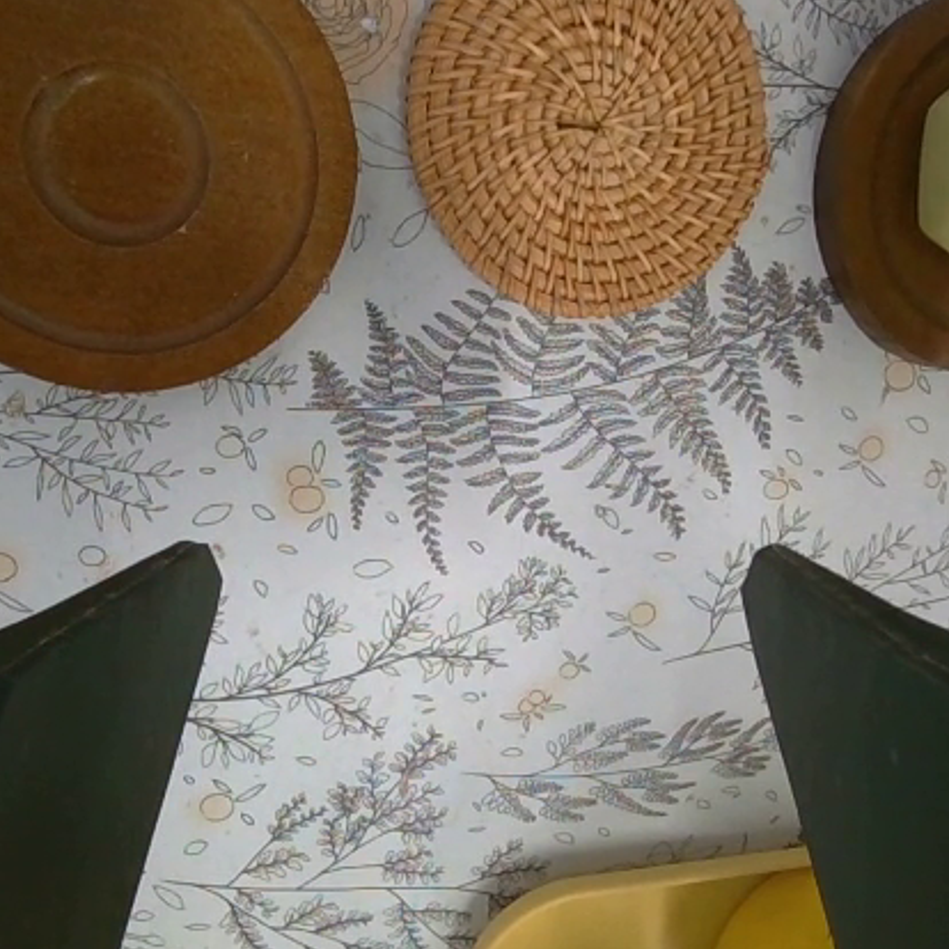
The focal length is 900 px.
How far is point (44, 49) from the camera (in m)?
0.194
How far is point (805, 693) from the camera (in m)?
0.126
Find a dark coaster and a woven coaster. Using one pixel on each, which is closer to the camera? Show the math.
Dark coaster: at (915, 301), depth ≈ 25.8 cm
Woven coaster: at (590, 147), depth ≈ 22.9 cm
Compare the depths: 22.9 < 25.8
Answer: woven coaster
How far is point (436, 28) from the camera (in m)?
0.213
